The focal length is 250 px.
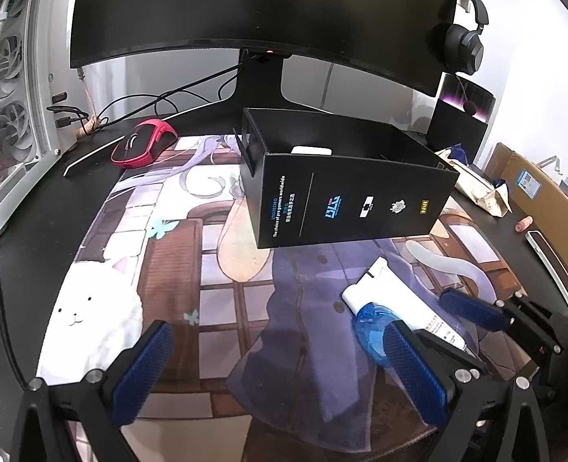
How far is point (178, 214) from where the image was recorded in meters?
0.200

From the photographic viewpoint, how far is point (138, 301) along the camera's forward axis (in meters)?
0.132

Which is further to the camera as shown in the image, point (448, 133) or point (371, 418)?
point (448, 133)

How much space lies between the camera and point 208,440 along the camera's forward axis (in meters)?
0.081

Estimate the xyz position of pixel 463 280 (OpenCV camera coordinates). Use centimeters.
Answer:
(16.2, 4.2, 18.1)

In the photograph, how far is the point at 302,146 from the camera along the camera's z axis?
0.250 m

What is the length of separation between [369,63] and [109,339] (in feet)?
1.459

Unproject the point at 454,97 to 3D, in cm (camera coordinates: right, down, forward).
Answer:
(37.1, -29.9, 39.4)

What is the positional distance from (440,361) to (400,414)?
57 millimetres

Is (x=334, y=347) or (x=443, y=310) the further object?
(x=443, y=310)

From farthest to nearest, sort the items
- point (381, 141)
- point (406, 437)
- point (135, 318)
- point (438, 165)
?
point (381, 141), point (438, 165), point (135, 318), point (406, 437)

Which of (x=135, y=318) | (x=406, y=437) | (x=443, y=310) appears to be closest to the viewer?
(x=406, y=437)

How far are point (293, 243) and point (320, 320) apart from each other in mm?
63

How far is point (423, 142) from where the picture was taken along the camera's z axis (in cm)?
53.1

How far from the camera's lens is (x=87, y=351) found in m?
0.098

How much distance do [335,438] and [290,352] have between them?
0.054 meters

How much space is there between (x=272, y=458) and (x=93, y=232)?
212mm

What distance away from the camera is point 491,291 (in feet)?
0.570

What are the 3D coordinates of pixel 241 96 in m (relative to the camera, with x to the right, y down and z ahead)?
(-0.082, -0.270, 0.443)

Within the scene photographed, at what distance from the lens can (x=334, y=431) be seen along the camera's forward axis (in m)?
0.091

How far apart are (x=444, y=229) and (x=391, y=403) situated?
0.672 ft

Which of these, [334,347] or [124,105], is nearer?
[334,347]

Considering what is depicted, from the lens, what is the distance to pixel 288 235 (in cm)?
17.8
